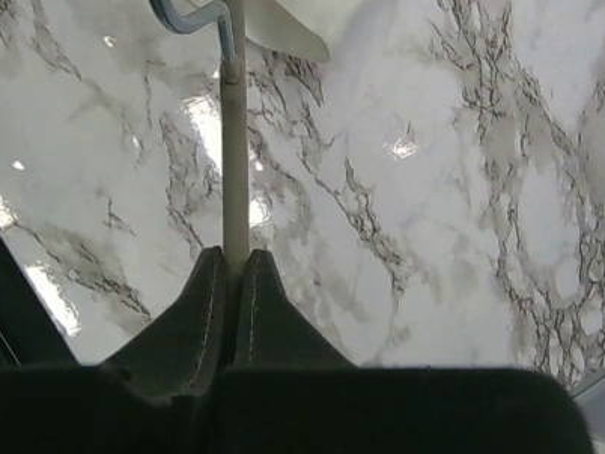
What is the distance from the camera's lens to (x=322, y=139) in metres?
0.381

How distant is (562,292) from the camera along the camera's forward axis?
0.468 meters

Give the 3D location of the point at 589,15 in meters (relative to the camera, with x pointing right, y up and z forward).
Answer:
(0.209, 0.155, 0.431)

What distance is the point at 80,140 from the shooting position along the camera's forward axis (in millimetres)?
332

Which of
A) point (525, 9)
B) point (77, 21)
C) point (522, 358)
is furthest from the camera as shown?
point (522, 358)

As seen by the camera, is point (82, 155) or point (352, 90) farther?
point (352, 90)

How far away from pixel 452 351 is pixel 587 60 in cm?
23.5

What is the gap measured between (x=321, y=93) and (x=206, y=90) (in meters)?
0.074

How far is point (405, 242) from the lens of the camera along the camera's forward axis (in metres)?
0.415

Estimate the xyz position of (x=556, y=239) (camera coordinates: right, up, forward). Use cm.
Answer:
(19.0, -0.9, 45.7)

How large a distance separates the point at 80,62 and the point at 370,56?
181 mm

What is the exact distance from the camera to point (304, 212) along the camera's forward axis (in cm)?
38.6

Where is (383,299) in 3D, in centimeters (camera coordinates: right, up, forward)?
(5.5, -5.0, 41.7)

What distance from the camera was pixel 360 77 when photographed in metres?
0.381

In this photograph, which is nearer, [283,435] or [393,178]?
[283,435]

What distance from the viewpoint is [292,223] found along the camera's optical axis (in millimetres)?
385

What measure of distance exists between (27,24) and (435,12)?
0.840 feet

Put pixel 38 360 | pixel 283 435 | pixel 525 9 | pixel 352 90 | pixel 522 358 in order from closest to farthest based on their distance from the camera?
pixel 283 435 → pixel 38 360 → pixel 352 90 → pixel 525 9 → pixel 522 358

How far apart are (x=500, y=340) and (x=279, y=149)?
0.742 ft

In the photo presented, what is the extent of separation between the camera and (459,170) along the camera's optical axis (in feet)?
1.373

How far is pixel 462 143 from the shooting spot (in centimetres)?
41.5

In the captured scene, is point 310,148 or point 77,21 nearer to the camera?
point 77,21

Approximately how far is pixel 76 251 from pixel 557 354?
1.203 ft
